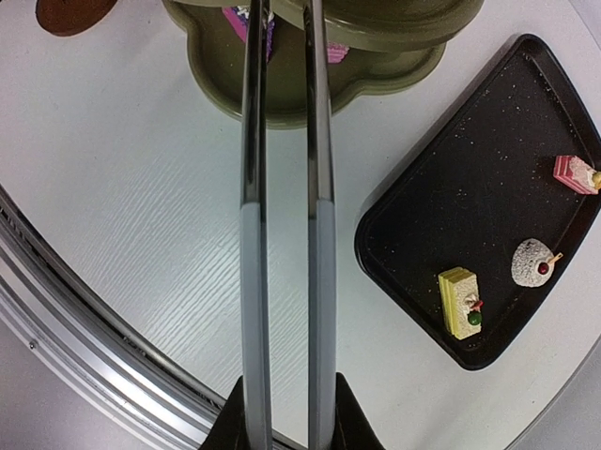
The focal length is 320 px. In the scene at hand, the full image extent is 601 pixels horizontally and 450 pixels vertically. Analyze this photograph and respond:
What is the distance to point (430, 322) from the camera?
0.301m

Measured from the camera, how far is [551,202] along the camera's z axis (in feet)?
0.999

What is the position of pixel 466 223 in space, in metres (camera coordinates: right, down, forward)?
(0.175, -0.002, 0.296)

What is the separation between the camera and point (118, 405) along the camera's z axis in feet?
0.921

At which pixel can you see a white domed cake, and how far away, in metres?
(533, 261), 0.281 metres

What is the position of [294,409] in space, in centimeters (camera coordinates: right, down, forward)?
(0.1, 19.8, 31.0)

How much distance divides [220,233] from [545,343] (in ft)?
1.464

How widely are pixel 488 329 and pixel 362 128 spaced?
0.271 m

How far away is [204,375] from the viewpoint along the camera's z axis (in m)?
0.297

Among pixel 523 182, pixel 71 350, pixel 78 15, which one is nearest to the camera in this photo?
pixel 78 15

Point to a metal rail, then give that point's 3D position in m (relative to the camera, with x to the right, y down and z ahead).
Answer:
(55,346), at (-0.257, 0.131, 0.266)

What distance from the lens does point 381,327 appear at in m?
0.304

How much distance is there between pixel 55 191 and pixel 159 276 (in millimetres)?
138

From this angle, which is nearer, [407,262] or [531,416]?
[407,262]

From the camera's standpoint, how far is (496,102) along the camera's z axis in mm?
282

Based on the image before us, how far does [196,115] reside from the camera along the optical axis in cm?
26.2

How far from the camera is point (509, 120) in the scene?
0.938 feet

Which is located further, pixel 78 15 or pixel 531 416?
pixel 531 416

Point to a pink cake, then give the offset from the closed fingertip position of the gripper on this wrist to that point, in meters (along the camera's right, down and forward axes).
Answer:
(574,174), offset (0.319, -0.110, 0.174)

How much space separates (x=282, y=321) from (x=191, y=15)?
0.298 meters

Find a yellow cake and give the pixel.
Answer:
(459, 302)
